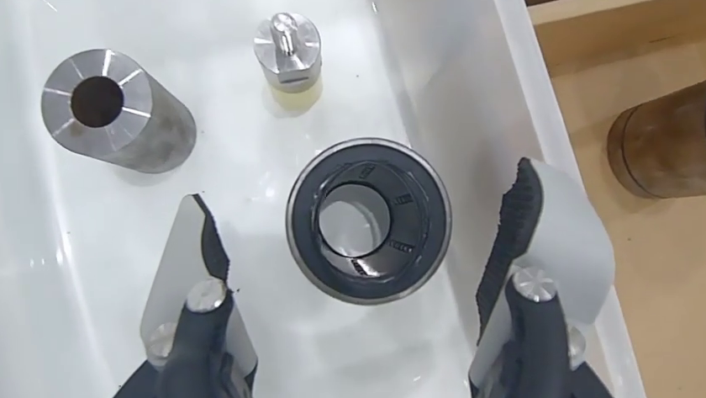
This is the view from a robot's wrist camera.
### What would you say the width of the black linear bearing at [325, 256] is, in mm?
50 mm

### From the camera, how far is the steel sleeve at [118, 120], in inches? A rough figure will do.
5 in

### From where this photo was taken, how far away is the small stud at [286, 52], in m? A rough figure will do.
0.15 m

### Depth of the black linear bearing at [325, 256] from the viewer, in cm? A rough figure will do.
12 cm

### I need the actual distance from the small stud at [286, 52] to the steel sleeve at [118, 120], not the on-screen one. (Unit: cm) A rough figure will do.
6 cm

